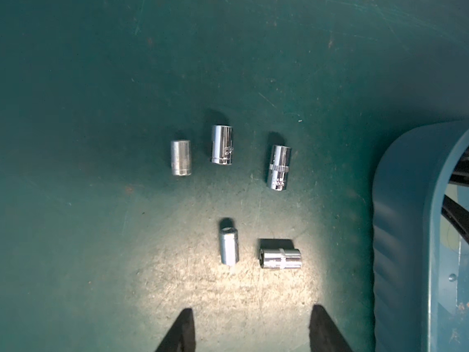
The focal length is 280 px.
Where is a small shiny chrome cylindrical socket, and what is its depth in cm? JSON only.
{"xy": [280, 157], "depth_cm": 16.5}
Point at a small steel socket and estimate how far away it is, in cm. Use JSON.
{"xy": [181, 147], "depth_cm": 15.4}
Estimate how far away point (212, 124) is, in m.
0.165
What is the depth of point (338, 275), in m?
0.192
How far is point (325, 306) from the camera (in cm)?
19.3
